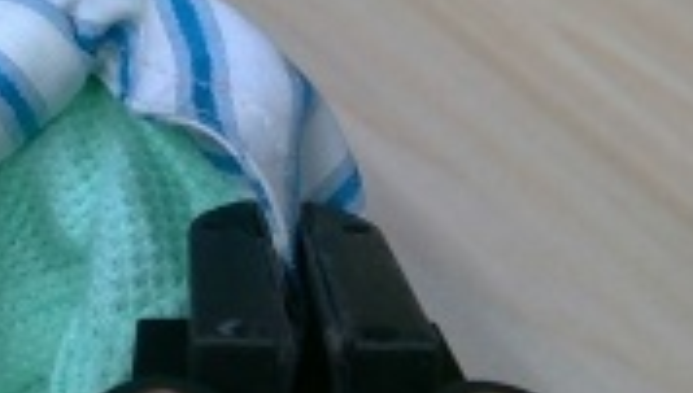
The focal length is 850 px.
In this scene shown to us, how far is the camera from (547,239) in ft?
0.61

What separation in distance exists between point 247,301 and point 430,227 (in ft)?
0.36

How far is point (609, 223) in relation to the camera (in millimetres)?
188

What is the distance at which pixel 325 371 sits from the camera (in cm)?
7.7

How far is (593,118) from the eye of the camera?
0.659 feet

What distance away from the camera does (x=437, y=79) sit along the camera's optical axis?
20.3 centimetres

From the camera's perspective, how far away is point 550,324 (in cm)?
17.6

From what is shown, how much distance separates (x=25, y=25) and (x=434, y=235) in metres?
0.11

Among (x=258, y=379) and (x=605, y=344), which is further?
(x=605, y=344)

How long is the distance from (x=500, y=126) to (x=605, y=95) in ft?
0.08

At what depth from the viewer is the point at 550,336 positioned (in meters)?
0.17

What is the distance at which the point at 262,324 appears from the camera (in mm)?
75

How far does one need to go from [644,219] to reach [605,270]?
1.5 centimetres

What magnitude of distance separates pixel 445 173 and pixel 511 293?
0.03 metres

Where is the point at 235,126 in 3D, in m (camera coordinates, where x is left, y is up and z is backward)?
(0.013, 0.008, -0.097)

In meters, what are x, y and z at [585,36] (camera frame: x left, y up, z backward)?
(-0.055, 0.037, -0.213)

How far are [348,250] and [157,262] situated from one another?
0.088 ft

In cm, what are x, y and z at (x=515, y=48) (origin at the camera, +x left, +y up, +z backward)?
(-3.8, 3.5, -20.9)

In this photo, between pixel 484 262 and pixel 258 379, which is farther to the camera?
pixel 484 262

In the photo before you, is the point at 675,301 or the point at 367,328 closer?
the point at 367,328

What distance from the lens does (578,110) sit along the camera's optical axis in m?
0.20
